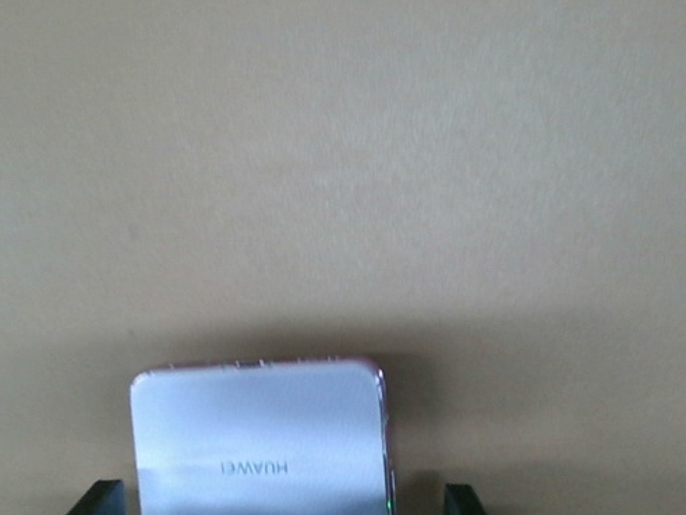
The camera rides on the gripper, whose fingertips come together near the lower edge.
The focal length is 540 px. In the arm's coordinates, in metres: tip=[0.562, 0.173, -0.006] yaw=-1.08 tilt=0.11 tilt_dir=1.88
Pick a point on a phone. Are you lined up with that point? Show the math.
Phone: at (264, 462)
Spot straight below the gripper: (285, 495)
Offset right in the image: about -0.004 m
Offset up in the image: about 0.016 m
Image right, in the arm's axes = (cos(yaw), sin(yaw)) = (cos(-1.08), sin(-1.08)) = (0.471, -0.882)
Image up, in the arm's axes = (-sin(yaw), cos(yaw)) = (0.882, 0.471)
Move = offset right * image right + offset up * image up = -0.004 * (0.471, -0.882) + 0.016 * (0.882, 0.471) = (0.012, 0.011) m
Goal = tip + move = (0.562, 0.173) + (0.012, 0.011) = (0.574, 0.184) m
Length of the move = sqrt(0.012^2 + 0.011^2) = 0.016 m
Lined up (within 0.02 m)? 0.016 < 0.02, so yes
